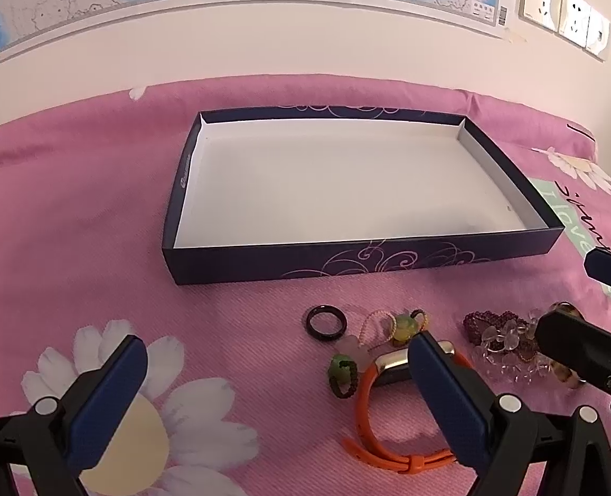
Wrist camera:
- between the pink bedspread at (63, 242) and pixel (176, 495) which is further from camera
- It would be the pink bedspread at (63, 242).
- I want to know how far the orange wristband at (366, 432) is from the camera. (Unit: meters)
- Looks like 0.124 m.
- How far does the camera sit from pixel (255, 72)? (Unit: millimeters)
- Roughly 345 mm from the viewpoint.
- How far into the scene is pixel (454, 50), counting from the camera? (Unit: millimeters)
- Approximately 341 mm.
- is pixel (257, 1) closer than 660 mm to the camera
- Yes
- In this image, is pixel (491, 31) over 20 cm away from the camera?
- Yes
